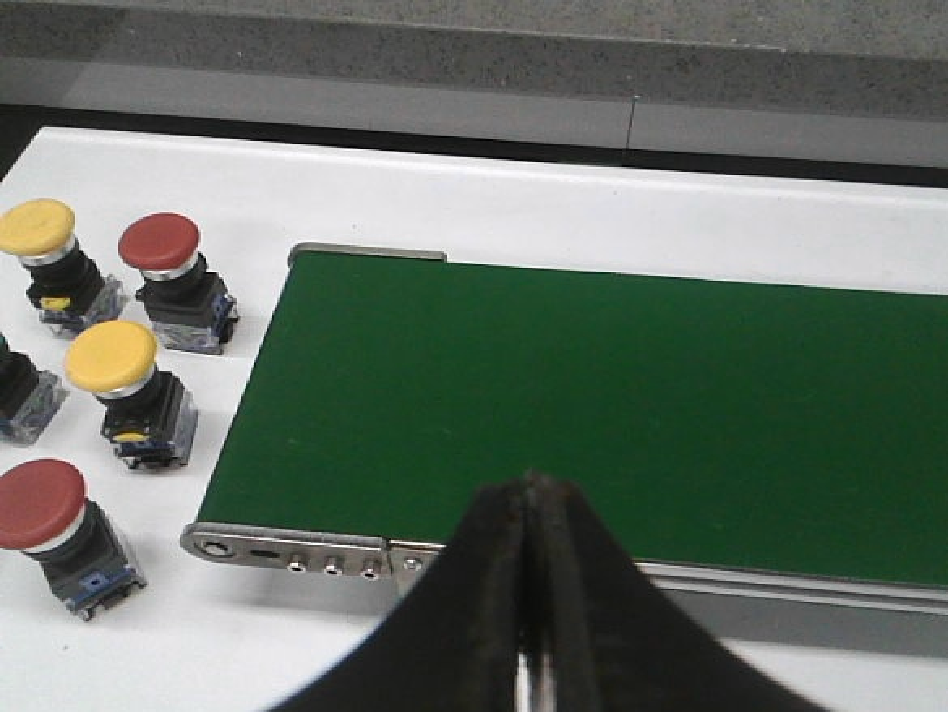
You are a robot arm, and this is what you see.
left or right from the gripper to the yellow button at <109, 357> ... left
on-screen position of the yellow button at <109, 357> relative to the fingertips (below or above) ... above
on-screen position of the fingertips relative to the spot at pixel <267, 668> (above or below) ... above
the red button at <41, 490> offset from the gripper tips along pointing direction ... 178 millimetres
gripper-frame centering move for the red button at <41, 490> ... 182 millimetres to the left / 86 millimetres down
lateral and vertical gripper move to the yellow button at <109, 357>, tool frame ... 175 millimetres to the left / 51 millimetres down
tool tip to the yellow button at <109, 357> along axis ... 232 millimetres
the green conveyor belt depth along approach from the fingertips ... 208 millimetres
